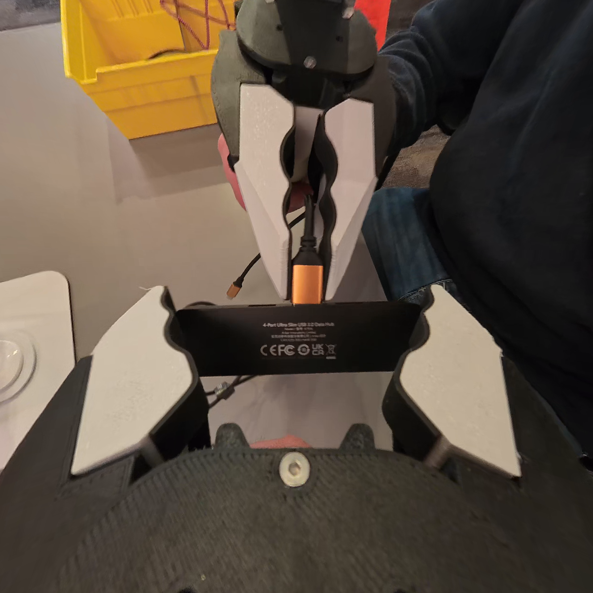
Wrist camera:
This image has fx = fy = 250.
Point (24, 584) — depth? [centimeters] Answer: 3.9 centimeters
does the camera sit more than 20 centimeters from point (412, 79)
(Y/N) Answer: Y
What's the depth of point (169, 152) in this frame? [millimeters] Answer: 399 millimeters
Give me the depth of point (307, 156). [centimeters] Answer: 15.4 centimeters
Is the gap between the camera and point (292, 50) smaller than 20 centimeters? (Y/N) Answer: Y
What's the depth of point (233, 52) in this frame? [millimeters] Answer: 120 millimeters
